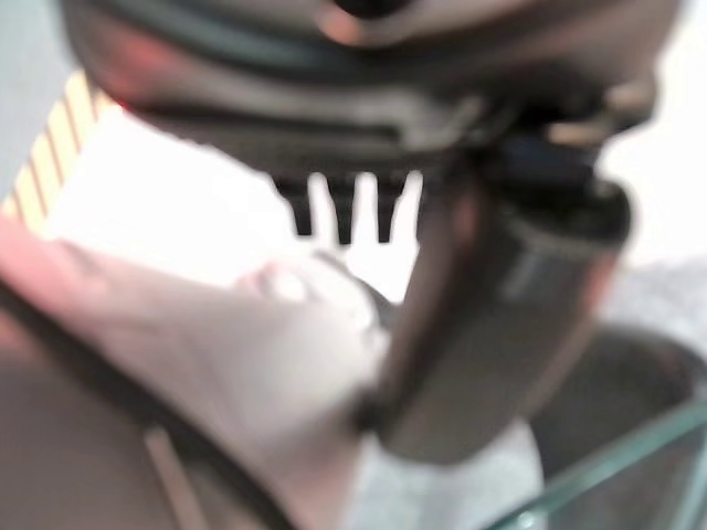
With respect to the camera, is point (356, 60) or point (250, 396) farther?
point (250, 396)

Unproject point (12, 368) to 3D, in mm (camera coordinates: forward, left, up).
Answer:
(74, 81, -21)

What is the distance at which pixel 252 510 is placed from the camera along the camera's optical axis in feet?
0.25

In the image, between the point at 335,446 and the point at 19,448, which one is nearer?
the point at 19,448

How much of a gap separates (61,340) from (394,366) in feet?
0.28

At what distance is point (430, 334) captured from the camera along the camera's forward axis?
0.07m

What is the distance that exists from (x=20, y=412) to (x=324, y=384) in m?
0.07

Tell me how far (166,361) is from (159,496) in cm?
3.2

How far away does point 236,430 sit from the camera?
0.279 feet

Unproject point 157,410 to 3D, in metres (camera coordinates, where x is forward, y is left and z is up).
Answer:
(0.081, 0.052, -0.032)

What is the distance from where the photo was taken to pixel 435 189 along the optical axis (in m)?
0.06

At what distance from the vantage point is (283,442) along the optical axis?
0.09 metres

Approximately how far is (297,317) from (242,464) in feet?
0.17

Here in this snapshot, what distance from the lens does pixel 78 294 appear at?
0.09 metres

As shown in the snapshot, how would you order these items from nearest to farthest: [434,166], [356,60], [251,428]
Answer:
1. [356,60]
2. [434,166]
3. [251,428]

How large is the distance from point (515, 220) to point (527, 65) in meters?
0.02

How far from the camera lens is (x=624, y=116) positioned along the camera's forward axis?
1.86 inches

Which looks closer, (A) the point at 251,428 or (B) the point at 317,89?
(B) the point at 317,89

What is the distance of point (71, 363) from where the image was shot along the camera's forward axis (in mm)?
81

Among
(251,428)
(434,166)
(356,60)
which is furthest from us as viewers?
(251,428)

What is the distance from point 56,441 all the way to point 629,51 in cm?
11.8

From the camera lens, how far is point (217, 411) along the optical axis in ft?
0.28

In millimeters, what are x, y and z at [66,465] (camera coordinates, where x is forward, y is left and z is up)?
(67, 62, -38)
